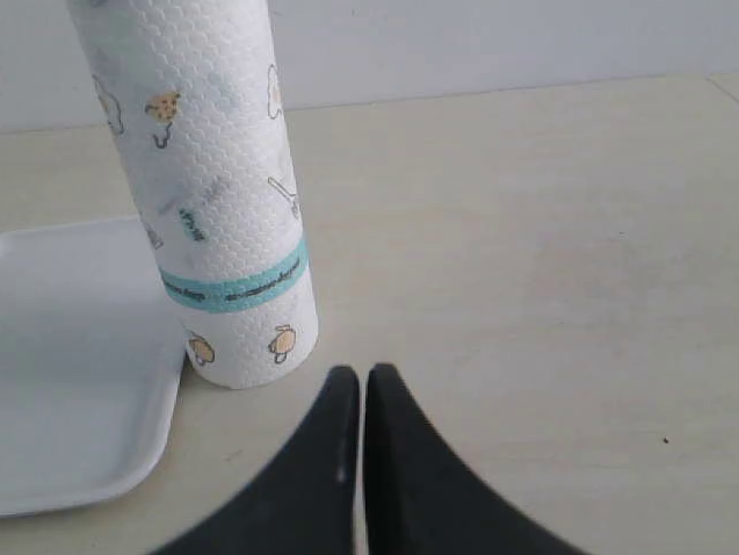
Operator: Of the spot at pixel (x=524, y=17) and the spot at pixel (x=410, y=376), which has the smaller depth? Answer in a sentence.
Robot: The spot at pixel (x=410, y=376) is closer.
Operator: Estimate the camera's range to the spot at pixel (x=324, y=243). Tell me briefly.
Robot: Looks like 0.450 meters.
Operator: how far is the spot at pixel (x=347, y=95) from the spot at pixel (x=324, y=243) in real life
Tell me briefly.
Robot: Straight line: 0.266 meters.
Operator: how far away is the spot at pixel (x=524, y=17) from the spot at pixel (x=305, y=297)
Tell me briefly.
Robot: Roughly 0.430 meters.
